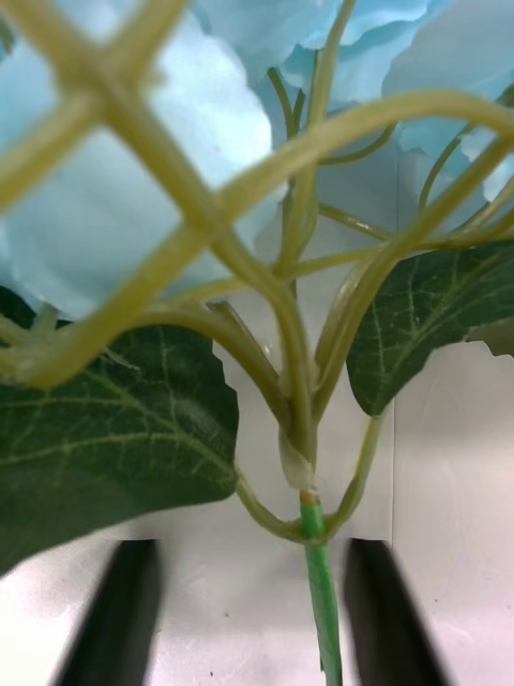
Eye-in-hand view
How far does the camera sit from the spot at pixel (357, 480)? About 105 millimeters
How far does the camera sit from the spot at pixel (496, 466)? About 108 millimeters
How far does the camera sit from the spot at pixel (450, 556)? About 108 millimeters
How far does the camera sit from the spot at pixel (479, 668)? About 111 millimeters
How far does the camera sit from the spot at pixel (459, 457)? About 107 millimeters
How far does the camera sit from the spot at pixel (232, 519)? About 103 millimeters
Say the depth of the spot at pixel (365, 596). About 84 millimeters
